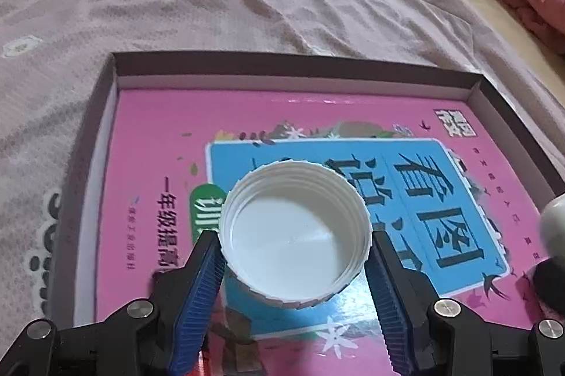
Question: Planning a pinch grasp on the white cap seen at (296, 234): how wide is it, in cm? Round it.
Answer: My estimate is 5 cm.

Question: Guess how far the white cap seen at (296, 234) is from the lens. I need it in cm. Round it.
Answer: 12 cm or so.

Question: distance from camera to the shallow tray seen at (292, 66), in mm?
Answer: I'd say 244 mm.

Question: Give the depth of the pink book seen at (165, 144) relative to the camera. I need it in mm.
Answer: Approximately 197 mm.

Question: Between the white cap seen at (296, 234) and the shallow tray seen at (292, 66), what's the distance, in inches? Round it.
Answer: About 6 in, straight-line.

